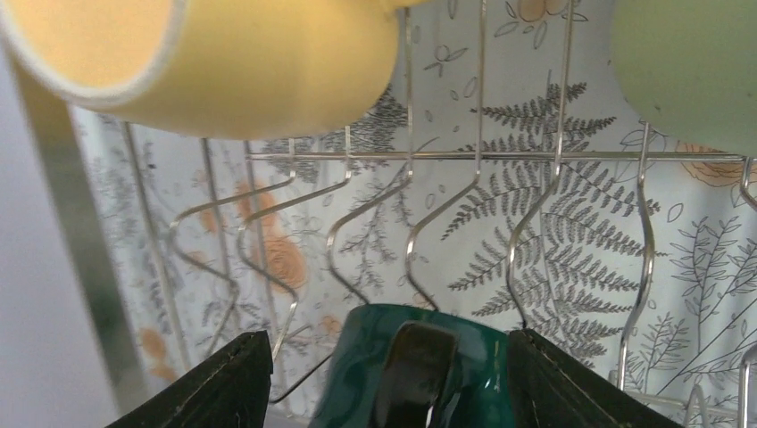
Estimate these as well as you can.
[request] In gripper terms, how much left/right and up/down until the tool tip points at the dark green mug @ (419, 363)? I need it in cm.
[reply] Right: 0.8 centimetres; down: 0.2 centimetres
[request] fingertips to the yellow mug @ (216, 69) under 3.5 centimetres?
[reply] No
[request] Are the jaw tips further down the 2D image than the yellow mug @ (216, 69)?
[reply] Yes
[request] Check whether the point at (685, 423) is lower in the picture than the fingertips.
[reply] Yes
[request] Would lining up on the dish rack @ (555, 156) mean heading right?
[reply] Yes
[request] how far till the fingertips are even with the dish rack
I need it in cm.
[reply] 10.1 centimetres
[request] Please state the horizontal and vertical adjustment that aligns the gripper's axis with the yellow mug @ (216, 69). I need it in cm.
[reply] Left: 3.7 centimetres; up: 6.5 centimetres
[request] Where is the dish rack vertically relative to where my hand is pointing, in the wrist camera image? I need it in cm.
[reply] Up: 2.0 centimetres
